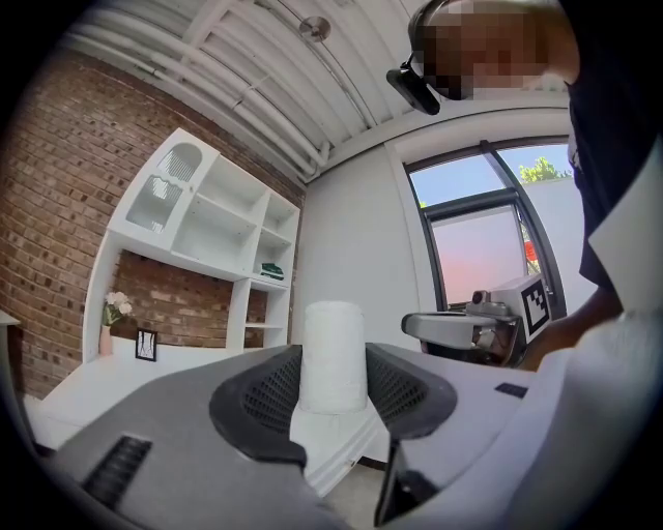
* **the cylinder at (334, 357) vs the spot at pixel (225, 301) nearer camera:** The cylinder at (334, 357)
* **estimated 3D distance, the cylinder at (334, 357) to the spot at pixel (405, 195):** 1344 millimeters
* **the spot at pixel (335, 143) vs the spot at pixel (356, 364) nearer camera:** The spot at pixel (356, 364)
* **camera depth of the spot at pixel (427, 362):** 69 millimeters
* **the spot at pixel (352, 272) depth:** 1202 millimeters
* **the spot at pixel (368, 324) distance to camera:** 1007 millimeters
